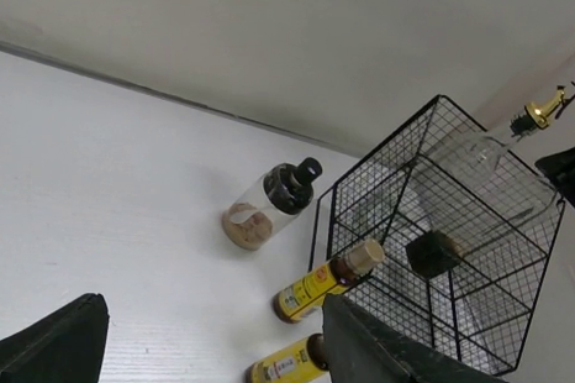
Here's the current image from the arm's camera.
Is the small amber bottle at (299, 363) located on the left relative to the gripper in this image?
No.
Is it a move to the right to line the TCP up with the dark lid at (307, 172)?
Yes.
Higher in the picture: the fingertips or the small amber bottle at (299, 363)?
The fingertips.
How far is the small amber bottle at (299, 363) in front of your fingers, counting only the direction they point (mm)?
About 121 millimetres.
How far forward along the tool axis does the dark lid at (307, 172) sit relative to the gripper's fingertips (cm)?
About 31.4 centimetres.
